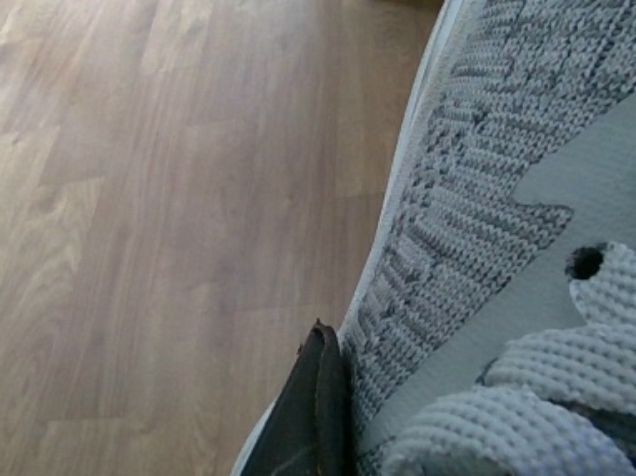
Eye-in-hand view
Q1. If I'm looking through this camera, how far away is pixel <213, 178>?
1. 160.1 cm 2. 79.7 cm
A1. 2

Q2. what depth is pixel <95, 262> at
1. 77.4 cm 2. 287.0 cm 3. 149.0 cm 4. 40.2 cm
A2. 1

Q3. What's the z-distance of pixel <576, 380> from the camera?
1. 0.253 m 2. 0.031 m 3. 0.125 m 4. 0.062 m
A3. 4

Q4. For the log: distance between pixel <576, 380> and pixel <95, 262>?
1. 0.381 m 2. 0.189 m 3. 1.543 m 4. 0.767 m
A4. 4

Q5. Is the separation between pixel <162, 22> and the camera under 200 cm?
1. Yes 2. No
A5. 1

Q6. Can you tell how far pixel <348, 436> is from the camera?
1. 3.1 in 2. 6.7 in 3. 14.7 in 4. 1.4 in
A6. 1

